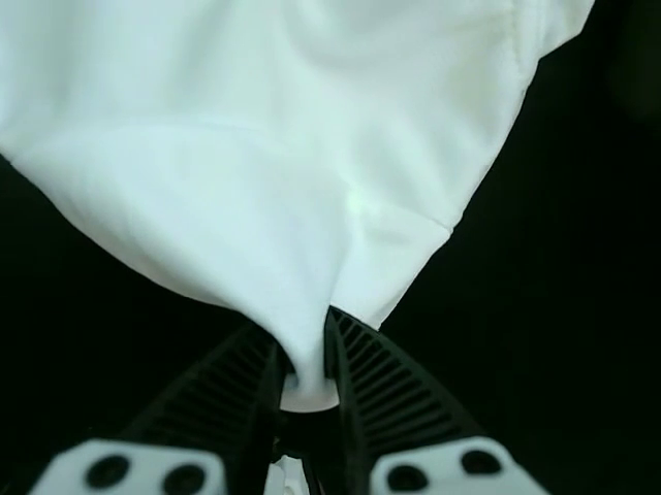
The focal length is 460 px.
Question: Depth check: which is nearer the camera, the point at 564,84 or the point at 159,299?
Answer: point at 564,84

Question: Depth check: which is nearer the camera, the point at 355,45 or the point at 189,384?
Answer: point at 189,384

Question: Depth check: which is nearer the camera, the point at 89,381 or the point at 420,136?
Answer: point at 420,136

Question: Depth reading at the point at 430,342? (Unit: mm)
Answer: 217

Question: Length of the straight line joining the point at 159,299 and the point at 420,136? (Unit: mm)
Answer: 132

